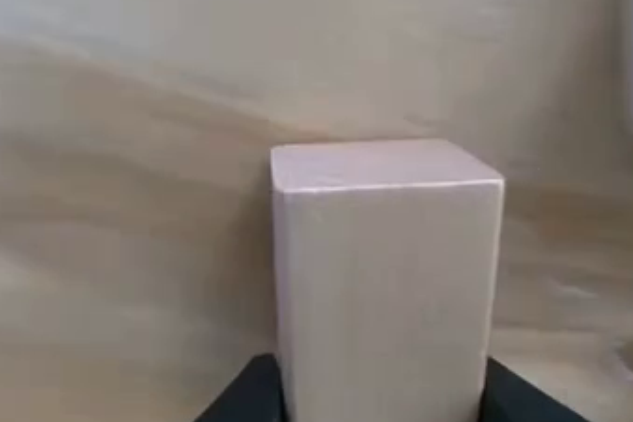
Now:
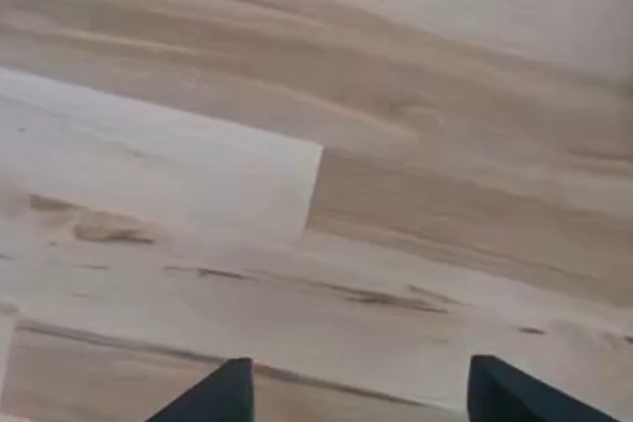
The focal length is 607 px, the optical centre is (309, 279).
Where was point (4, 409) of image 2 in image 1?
out of view
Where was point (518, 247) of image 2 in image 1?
out of view
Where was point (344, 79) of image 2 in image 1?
out of view
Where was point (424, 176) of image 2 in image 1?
[88, 355]
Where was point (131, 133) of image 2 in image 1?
out of view
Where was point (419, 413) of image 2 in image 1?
out of view
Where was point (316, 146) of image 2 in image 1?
out of view
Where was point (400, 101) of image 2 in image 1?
[17, 214]
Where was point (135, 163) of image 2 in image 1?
out of view
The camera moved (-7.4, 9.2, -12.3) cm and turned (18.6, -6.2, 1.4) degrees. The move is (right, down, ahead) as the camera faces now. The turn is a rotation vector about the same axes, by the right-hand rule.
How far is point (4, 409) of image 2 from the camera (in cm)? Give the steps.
Same point in image 1: out of view, so can't triangulate
Estimated depth ≈ 24.1 cm
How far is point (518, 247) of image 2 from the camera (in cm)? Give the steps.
Same point in image 1: out of view, so can't triangulate
Estimated depth ≈ 23.4 cm
